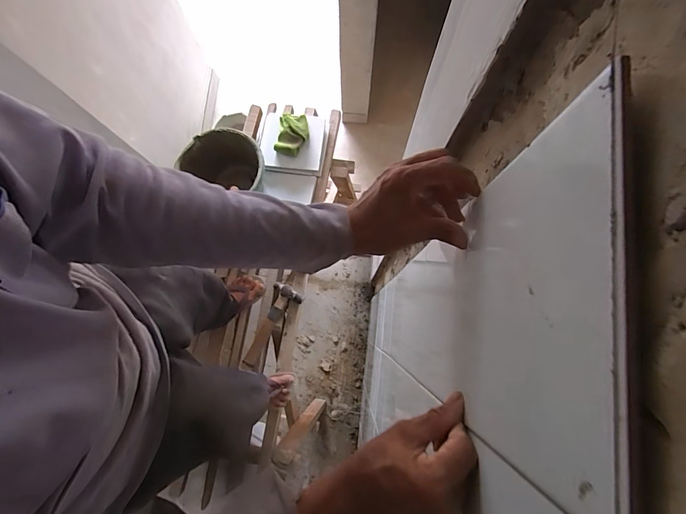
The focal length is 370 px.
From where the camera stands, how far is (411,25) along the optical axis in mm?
1617

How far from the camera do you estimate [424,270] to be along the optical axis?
2.003 meters

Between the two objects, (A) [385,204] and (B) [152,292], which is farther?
(B) [152,292]

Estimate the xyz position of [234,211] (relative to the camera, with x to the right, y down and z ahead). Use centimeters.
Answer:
(-9.4, -4.0, 32.2)

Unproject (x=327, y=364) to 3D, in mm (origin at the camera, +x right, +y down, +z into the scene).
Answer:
(-81, 568, 1962)

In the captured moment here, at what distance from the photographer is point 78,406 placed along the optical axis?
25.0cm

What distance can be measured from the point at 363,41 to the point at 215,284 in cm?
134.6

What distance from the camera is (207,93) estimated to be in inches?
84.19

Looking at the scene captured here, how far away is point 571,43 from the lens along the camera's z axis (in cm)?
22.5

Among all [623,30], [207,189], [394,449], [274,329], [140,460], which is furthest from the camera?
[274,329]

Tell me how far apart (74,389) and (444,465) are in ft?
0.851

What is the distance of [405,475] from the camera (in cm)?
26.2

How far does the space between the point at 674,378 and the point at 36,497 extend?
348 millimetres

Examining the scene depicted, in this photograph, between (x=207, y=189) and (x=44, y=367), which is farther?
(x=207, y=189)

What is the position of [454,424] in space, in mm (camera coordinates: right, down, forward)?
(89, 134, 295)

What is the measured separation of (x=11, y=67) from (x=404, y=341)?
6.045 ft

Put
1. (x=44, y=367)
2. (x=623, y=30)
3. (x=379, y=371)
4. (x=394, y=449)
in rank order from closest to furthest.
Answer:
(x=623, y=30) → (x=44, y=367) → (x=394, y=449) → (x=379, y=371)

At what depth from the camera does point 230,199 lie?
0.330m

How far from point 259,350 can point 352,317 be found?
0.891 metres

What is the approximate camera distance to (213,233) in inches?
12.79

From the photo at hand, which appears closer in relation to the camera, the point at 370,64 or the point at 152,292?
the point at 152,292

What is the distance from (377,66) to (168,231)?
6.157 ft

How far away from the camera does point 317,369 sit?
195.9 cm
